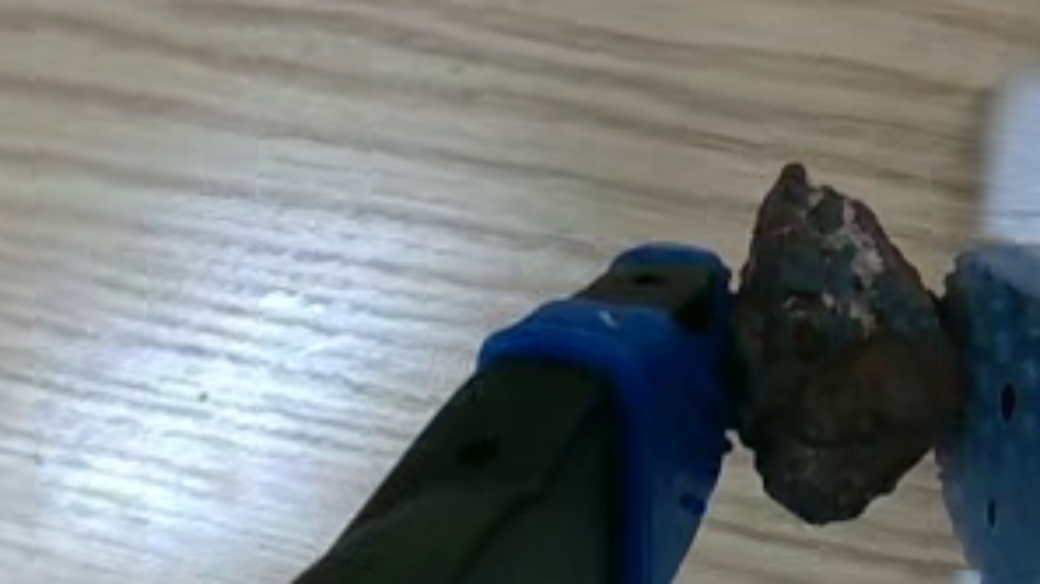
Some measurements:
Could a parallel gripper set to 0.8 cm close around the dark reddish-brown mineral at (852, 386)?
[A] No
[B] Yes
A
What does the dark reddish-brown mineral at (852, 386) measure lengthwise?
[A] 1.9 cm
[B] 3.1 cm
B
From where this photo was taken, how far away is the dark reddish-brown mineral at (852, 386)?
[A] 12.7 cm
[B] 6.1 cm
A
